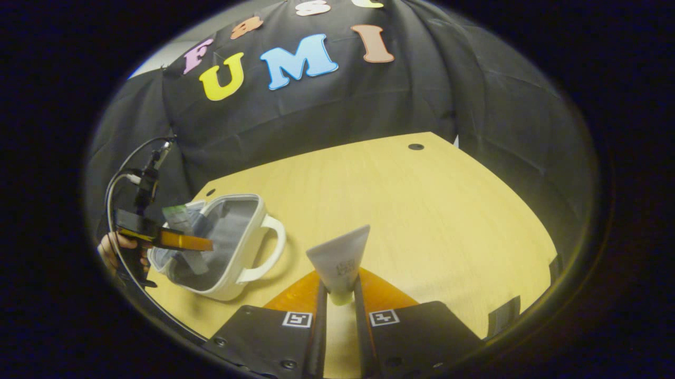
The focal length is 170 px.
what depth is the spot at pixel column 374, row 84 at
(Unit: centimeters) 59.3 cm
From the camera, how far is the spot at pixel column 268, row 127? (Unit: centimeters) 72.0 cm
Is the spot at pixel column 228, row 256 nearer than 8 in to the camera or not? No
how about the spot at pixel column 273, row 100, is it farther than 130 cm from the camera No
